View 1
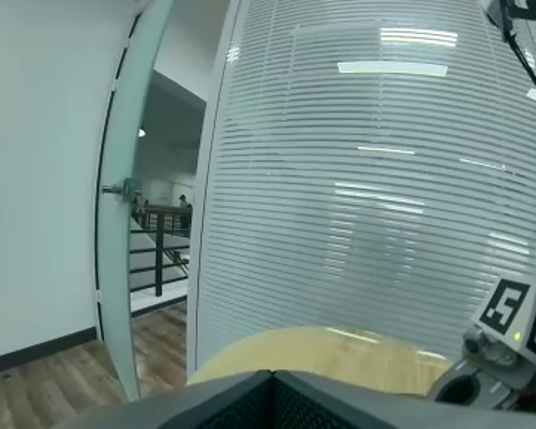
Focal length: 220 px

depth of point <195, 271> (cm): 81.1
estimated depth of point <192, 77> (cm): 191.7
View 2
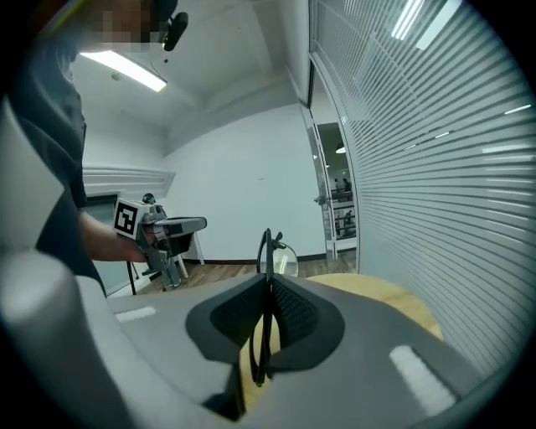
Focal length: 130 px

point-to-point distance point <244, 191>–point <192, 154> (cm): 132.9
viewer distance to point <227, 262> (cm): 221.3
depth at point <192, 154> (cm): 208.3
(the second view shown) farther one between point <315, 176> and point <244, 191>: point <244, 191>
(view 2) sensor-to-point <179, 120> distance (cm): 208.7
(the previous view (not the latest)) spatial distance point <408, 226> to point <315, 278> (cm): 30.0
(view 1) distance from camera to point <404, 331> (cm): 51.7
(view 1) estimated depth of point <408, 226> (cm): 54.4
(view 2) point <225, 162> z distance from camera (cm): 193.9
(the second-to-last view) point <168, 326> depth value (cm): 162.2
